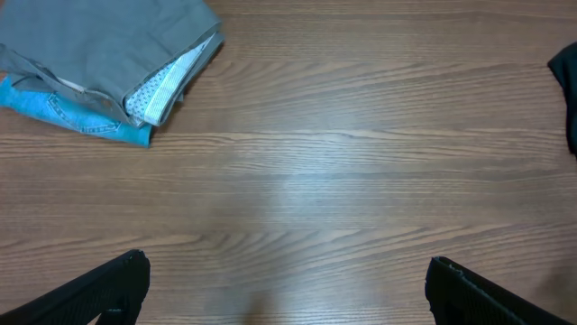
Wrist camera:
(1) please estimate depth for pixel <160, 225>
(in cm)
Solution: 45.6 cm.
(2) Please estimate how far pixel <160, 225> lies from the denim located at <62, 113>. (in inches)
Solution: 8.5 in.
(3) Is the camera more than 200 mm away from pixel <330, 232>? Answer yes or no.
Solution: Yes.
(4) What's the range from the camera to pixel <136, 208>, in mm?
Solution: 457 mm.
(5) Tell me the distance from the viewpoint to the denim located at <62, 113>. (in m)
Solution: 0.424 m.
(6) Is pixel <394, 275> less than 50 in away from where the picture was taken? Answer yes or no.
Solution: Yes.
